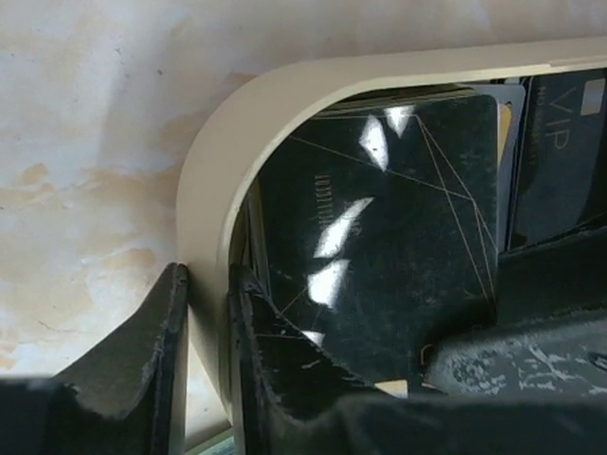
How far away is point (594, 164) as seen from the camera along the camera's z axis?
20.6cm

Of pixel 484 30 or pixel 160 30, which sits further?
pixel 484 30

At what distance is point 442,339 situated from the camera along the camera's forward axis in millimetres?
155

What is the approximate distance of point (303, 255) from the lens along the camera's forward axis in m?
0.140

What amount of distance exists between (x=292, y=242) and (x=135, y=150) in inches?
1.87

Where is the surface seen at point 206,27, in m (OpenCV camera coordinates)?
(-0.025, -0.051, 0.144)

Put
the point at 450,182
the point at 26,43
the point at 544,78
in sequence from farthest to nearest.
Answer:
1. the point at 544,78
2. the point at 450,182
3. the point at 26,43

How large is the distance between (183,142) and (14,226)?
0.160ft

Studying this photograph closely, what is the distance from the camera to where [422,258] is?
0.149 meters

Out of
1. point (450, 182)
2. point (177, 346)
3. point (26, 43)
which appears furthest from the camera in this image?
point (450, 182)

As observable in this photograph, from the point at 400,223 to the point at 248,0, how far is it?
0.068m

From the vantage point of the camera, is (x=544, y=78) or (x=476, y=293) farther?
(x=544, y=78)

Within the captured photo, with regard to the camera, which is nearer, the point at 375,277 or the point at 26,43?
the point at 26,43

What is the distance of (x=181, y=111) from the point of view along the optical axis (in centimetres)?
14.9

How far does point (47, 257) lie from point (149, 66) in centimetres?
5.6

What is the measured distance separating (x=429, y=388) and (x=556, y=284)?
44 mm

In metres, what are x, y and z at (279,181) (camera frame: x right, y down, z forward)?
(-0.006, -0.010, 0.133)

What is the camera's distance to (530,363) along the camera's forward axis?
14.6cm

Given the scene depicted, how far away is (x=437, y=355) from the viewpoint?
15.2 cm

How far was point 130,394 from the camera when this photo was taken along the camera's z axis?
6.9 centimetres

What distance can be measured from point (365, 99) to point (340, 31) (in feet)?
0.108

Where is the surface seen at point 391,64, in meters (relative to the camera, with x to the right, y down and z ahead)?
(0.021, -0.040, 0.145)

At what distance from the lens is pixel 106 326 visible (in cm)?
16.1
